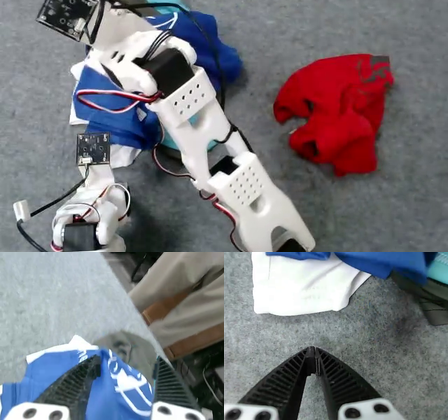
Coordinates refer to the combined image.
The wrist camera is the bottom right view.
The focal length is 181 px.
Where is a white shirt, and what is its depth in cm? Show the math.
Location: (302, 288)
Endpoints: (253, 272), (349, 297)
Apparent size = √((349 - 253)² + (297 - 272)²) = 99 px
True size ≈ 7.5 cm
Depth = focal length × true size / apparent size = 181 × 7.5 / 99 = 13.7 cm
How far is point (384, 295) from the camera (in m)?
0.139
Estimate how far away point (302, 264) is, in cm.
13.3
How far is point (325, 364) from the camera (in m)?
0.106
